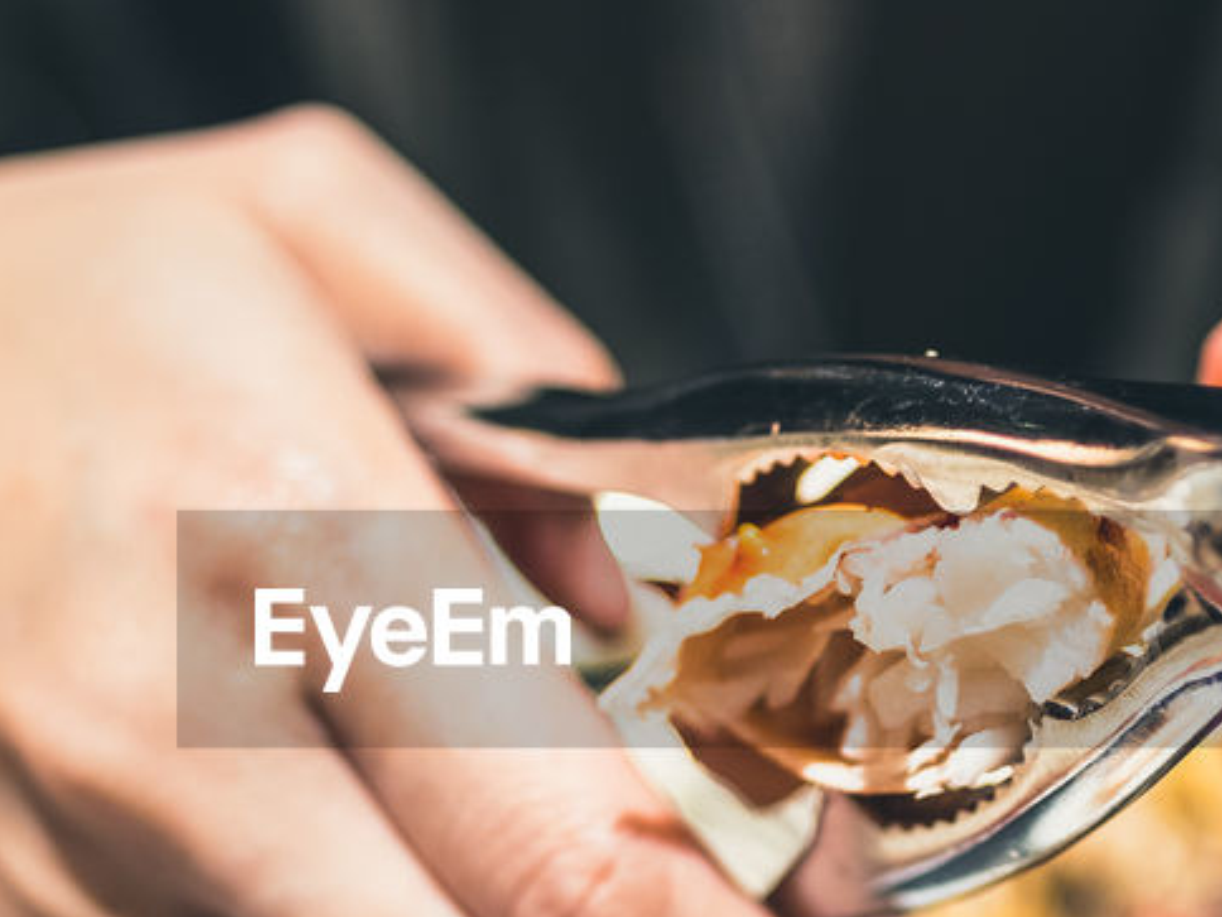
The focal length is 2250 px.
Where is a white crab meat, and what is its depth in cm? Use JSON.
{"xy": [895, 637], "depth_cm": 20.7}
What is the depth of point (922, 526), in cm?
20.4
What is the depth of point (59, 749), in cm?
25.1
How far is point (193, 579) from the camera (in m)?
0.244
